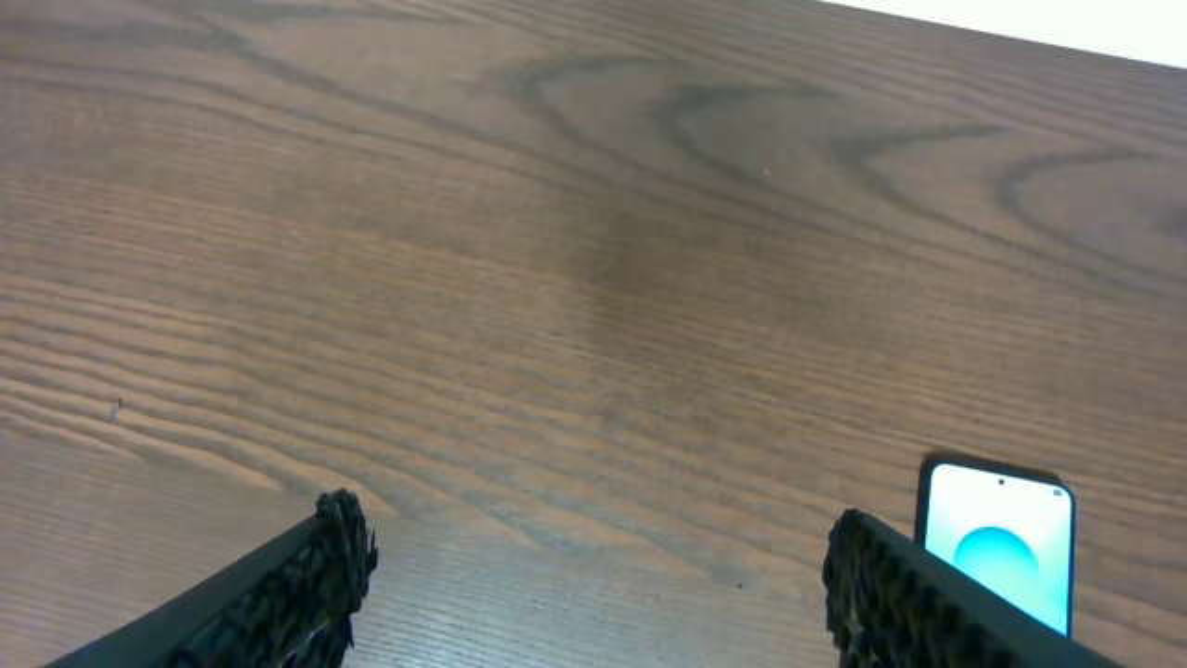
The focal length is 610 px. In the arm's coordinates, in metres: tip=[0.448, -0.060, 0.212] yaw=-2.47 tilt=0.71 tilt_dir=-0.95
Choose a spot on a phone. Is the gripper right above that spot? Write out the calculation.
Phone: pixel (995, 513)
Going straight down, the gripper lands at: (577, 507)
Gap right in the image ≈ 0.210 m
Gap up in the image ≈ -0.002 m
Image right, in the arm's axes = (cos(yaw), sin(yaw)) = (cos(-2.47), sin(-2.47)) = (-0.783, -0.622)
Image up, in the arm's axes = (-sin(yaw), cos(yaw)) = (0.622, -0.783)
Move = gap right · image right + gap up · image up = 0.210 · (-0.783, -0.622) + (-0.002) · (0.622, -0.783) = (-0.166, -0.129) m
Goal = tip + move = (0.448, -0.060) + (-0.166, -0.129) = (0.282, -0.189) m
Length of the move = √((-0.166)² + (-0.129)²) = 0.210 m
Lined up (within 0.02 m)? 0.210 ≥ 0.02, so no
